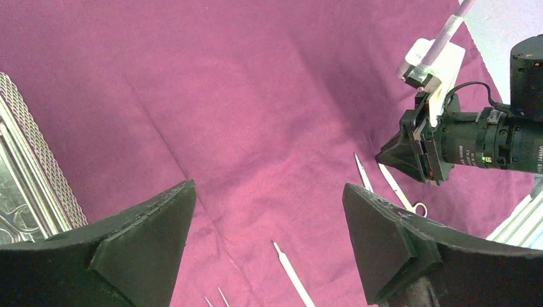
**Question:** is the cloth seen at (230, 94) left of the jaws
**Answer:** Yes

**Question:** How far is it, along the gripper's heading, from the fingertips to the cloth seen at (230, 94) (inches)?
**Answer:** 7.8 in

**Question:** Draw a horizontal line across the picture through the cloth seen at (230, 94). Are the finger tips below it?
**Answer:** Yes

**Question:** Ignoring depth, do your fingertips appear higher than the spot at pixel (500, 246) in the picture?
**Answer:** Yes

